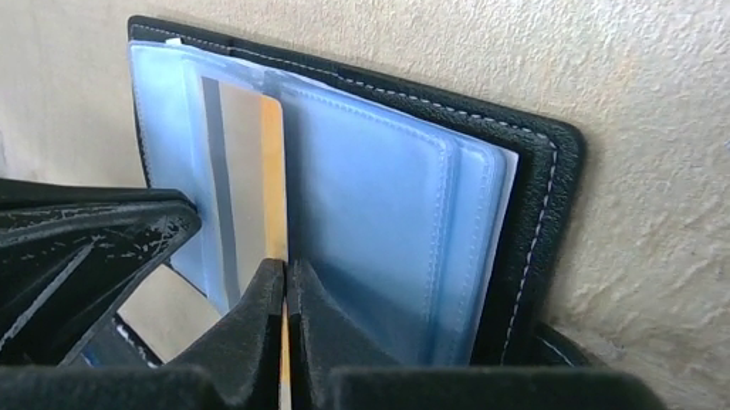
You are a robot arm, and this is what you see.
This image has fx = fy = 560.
* **lateral correction for the card holder @ (x=544, y=170):** right
